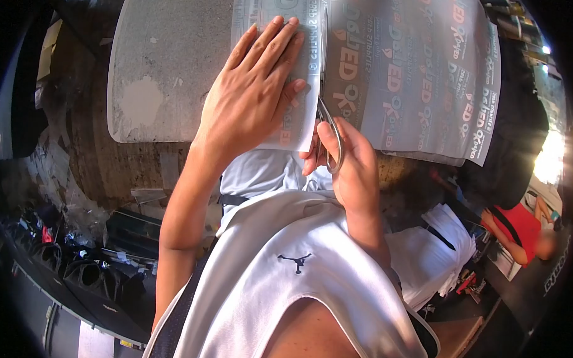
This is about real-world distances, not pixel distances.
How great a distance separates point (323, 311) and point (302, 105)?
260mm

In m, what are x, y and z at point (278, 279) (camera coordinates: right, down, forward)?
(-0.010, 0.132, 0.228)

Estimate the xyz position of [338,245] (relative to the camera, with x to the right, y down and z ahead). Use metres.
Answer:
(0.092, 0.117, 0.317)

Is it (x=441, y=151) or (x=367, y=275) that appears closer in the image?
(x=367, y=275)

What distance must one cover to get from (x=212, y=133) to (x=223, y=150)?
2.4 centimetres

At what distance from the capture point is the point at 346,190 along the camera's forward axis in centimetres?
22.6

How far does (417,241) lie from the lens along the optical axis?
0.785 m

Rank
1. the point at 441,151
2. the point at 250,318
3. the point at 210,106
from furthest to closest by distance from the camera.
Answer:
1. the point at 441,151
2. the point at 210,106
3. the point at 250,318

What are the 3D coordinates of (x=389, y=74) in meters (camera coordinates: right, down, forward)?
(0.175, -0.175, 0.255)

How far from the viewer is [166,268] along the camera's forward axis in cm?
25.5

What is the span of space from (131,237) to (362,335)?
4.280 feet

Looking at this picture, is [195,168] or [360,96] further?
[360,96]

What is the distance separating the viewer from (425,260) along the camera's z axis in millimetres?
655

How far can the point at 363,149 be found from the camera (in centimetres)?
22.0

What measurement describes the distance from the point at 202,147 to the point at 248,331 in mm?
220

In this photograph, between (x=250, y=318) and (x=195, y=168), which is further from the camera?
(x=195, y=168)

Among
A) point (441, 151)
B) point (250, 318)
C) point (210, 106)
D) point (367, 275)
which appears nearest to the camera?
point (250, 318)

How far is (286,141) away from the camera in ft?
0.848

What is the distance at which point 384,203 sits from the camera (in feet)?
4.713

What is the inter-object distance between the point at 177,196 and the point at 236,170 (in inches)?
8.04

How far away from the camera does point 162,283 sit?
0.232 meters

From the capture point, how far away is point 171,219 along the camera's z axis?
0.880 feet

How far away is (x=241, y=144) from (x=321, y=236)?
0.754 ft
